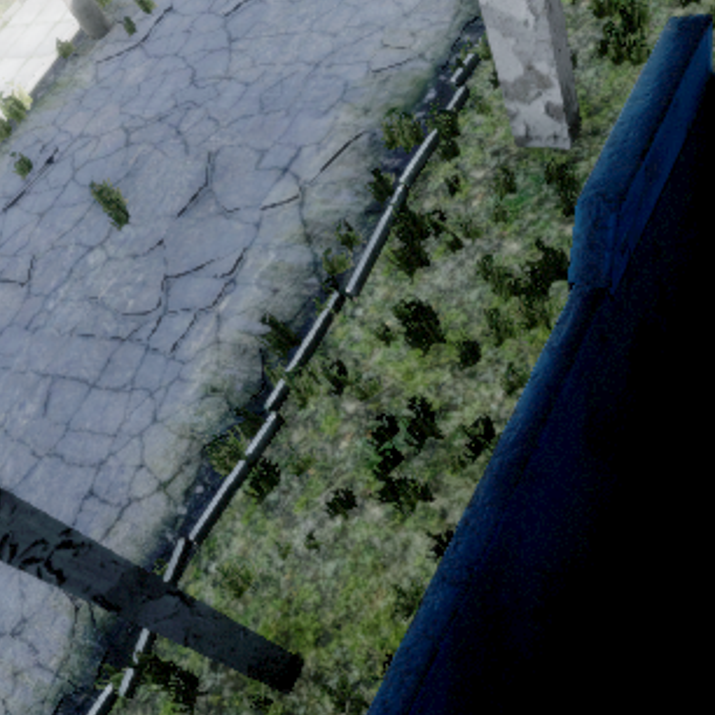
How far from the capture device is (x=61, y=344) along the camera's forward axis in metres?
9.53

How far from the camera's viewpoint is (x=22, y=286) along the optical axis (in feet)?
34.9

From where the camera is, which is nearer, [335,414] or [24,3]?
[335,414]

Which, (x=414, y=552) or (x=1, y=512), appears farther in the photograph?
(x=414, y=552)

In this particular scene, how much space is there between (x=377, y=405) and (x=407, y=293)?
4.34ft

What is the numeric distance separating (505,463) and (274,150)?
7.85m

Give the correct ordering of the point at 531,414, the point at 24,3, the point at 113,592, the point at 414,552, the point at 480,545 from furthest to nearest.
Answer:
the point at 24,3 > the point at 414,552 > the point at 113,592 > the point at 531,414 > the point at 480,545

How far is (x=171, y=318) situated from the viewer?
8934 mm

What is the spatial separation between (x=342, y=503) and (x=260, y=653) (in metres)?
1.58

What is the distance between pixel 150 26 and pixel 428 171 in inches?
291

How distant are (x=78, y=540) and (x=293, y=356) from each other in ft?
14.2

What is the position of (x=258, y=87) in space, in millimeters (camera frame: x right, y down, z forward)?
(-1468, -3822, 11065)

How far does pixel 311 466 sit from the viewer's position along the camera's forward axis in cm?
705

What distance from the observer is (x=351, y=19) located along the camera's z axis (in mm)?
11076

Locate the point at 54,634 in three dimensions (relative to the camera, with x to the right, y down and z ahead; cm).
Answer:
(-301, 276, 698)

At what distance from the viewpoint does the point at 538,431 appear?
10.2 feet

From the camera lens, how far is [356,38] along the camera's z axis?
35.3 feet

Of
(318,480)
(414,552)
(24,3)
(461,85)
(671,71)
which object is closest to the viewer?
(671,71)

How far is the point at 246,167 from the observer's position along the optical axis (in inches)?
398

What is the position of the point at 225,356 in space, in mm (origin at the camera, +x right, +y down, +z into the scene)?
(-1494, 15, 8297)

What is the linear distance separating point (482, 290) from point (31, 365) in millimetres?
5901

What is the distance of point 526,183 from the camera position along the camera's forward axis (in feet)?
26.5

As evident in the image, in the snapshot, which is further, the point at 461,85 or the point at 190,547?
the point at 461,85
